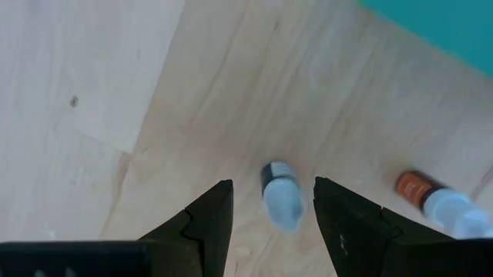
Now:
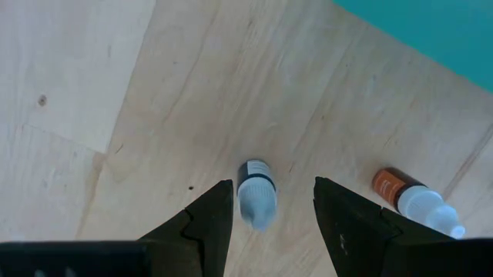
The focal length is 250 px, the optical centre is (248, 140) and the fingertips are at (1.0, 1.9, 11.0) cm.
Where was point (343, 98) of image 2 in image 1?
[367, 101]
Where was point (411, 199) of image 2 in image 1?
[439, 202]
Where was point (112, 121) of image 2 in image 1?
[139, 122]
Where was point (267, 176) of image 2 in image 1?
[292, 178]
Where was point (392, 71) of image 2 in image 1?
[419, 72]
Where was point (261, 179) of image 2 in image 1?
[286, 180]
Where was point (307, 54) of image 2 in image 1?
[333, 56]
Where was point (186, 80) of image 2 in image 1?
[211, 82]
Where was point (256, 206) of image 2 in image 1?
[283, 207]
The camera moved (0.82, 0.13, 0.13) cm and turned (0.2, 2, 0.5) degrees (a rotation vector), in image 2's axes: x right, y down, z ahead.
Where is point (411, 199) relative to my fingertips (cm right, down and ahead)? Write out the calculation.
Same point in image 1: (439, 202)
Lens distortion: small
With the camera's turn undone = (439, 202) rotated by (-0.2, -2, -0.5) degrees = (426, 200)
Shift in x = 426 - 411 = 15 px
Pixels from centre = 426 - 248 = 178 px
Depth = (focal length * move right - pixels from centre * move ahead) / shift = (250 * 0.82 - 178 * 0.13) / 15 = (205 - 23.14) / 15 = 181.86 / 15 = 12.1 cm
Right of the camera = (x - centre x) * depth / focal length = (411 - 248) * 12.1 / 250 = 7.9 cm
Down from the camera = (y - centre y) * depth / focal length = (199 - 140) * 12.1 / 250 = 2.9 cm
From the fingertips = (right, down, depth) - fingertips = (7.9, 2.9, 12.1) - (1.0, 1.9, 11.0) = (6.9, 1.0, 1.1) cm
Would the fingertips close on that exact spot? no
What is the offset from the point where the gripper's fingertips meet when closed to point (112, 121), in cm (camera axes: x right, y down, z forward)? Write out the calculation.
Same point in image 1: (139, 122)
Lens distortion: small
With the camera's turn undone = (139, 122) rotated by (-0.2, -2, -0.5) degrees = (128, 124)
Shift in x = 128 - 112 = 16 px
Pixels from centre = 128 - 248 = -120 px
Depth = (focal length * move right - pixels from centre * move ahead) / shift = (250 * 0.82 - (-120) * 0.13) / 16 = (205 - (-15.6)) / 16 = 220.6 / 16 = 13.8 cm
Right of the camera = (x - centre x) * depth / focal length = (112 - 248) * 13.8 / 250 = -7.5 cm
Down from the camera = (y - centre y) * depth / focal length = (121 - 140) * 13.8 / 250 = -1.0 cm
From the fingertips = (right, down, depth) - fingertips = (-7.5, -1.0, 13.8) - (1.0, 1.9, 11.0) = (-8.5, -2.9, 2.8) cm
Would the fingertips close on that exact spot? no
